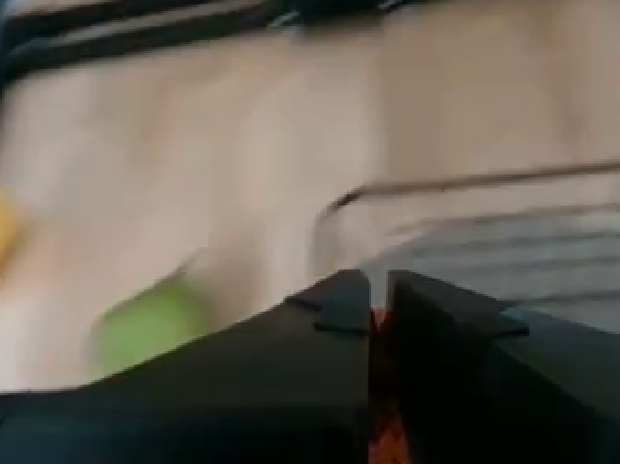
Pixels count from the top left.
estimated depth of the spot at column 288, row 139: 51.7 cm
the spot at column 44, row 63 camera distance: 64.0 cm
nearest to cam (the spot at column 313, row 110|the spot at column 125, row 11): The spot at column 313, row 110
